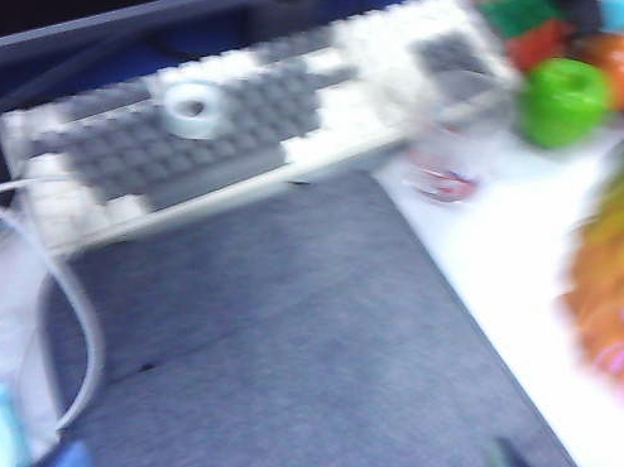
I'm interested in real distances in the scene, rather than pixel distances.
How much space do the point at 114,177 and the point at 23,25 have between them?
5.75 inches

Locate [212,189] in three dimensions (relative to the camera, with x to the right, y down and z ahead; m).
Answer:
(-0.078, -0.035, 0.455)

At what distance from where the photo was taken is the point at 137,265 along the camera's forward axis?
1.399 ft

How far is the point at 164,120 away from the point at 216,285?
0.146 metres

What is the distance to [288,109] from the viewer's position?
0.492 meters

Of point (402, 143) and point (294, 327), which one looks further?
point (402, 143)

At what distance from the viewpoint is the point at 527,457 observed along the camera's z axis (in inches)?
14.44

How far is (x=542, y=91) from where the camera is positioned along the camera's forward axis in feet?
1.641

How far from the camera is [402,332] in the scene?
40.7 cm

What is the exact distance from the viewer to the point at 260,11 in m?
0.504

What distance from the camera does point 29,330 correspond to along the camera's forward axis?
0.419 metres

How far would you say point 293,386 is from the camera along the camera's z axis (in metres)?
0.383

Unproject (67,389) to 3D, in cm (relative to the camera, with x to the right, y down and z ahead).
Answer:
(-15.4, 9.9, 37.7)

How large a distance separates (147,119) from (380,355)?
26.3cm

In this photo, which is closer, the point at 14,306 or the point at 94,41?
the point at 94,41

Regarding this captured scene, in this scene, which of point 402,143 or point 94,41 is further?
point 402,143

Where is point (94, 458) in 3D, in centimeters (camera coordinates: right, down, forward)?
(-12.9, 13.4, 35.3)

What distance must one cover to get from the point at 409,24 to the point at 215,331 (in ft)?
1.138

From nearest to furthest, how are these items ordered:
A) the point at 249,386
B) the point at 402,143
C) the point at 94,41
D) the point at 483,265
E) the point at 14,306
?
the point at 94,41, the point at 249,386, the point at 14,306, the point at 483,265, the point at 402,143

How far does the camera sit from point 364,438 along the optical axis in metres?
0.367

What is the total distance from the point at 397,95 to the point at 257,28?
140mm

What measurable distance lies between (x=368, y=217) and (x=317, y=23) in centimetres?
20.9

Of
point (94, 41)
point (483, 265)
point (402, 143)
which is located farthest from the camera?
point (402, 143)
